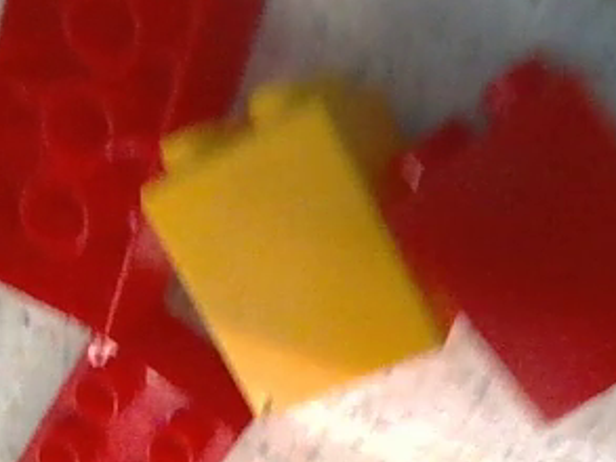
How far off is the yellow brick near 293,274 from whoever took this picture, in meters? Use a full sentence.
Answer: Along the camera's viewing axis, the yellow brick near 293,274 is 0.118 meters out.
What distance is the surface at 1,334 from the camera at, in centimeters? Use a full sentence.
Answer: The range from the camera to the surface at 1,334 is 17.7 centimeters.
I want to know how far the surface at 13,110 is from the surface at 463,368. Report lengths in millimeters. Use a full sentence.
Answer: The straight-line distance between the surface at 13,110 and the surface at 463,368 is 87 millimeters.
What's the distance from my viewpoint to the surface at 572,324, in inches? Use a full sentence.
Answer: The depth of the surface at 572,324 is 4.2 inches.
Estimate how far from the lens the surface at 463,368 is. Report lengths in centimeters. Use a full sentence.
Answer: The surface at 463,368 sits 14.6 centimeters from the camera.
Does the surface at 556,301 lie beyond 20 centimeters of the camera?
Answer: No.
